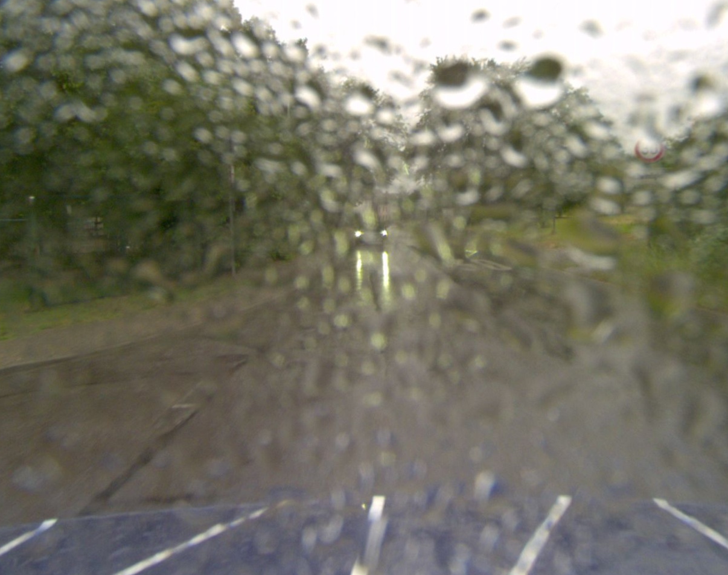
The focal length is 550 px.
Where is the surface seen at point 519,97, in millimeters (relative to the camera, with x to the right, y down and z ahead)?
(11108, -13513, 37375)

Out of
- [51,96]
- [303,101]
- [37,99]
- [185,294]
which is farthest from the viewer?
[303,101]

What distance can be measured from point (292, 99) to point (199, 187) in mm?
10629

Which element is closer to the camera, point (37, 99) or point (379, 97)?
point (37, 99)

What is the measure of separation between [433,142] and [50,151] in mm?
27743

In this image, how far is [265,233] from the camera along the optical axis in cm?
1666

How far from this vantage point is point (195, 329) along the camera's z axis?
895 centimetres

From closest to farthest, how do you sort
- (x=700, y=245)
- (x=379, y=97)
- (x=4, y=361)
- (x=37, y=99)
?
(x=4, y=361) → (x=700, y=245) → (x=37, y=99) → (x=379, y=97)

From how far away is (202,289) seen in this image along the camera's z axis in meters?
12.0

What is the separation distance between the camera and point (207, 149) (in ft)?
38.0

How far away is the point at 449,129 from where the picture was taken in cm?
4527

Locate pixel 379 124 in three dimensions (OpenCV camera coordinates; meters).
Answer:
(1.73, -16.72, 54.61)

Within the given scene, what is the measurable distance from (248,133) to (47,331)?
6.53m

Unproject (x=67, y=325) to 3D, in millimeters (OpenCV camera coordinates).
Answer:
(-4837, 578, 9298)

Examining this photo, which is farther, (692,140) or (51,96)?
(51,96)

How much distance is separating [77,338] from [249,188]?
481cm

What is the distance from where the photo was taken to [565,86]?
47067mm

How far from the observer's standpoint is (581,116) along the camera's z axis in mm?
46569

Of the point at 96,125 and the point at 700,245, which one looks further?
the point at 96,125

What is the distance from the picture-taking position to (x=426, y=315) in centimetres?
883

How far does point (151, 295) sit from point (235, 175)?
3102 millimetres

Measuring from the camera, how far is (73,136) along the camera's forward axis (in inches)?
610

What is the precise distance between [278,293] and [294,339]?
4.16 meters
